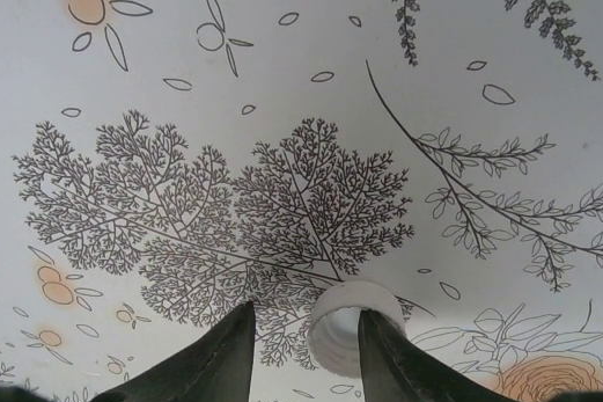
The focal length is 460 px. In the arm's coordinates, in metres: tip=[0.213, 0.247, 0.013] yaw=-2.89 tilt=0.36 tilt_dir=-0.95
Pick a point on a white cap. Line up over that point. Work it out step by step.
White cap: pixel (346, 319)
Spot straight below the gripper: (307, 309)
Offset right in the image ≈ 0.013 m
Offset up in the image ≈ -0.003 m
Image right, in the arm's axes = (cos(yaw), sin(yaw)) = (cos(-2.89), sin(-2.89)) = (-0.969, -0.249)
Image up, in the arm's axes = (-sin(yaw), cos(yaw)) = (0.249, -0.969)
Move = offset right × image right + offset up × image up = 0.013 × (-0.969, -0.249) + (-0.003) × (0.249, -0.969) = (-0.013, 0.000) m
Target = tip + move = (0.213, 0.247) + (-0.013, 0.000) = (0.200, 0.247) m
Distance to move = √((-0.013)² + 0.000²) = 0.013 m
Lined up to begin with (within 0.02 m)? 0.013 < 0.02, so yes
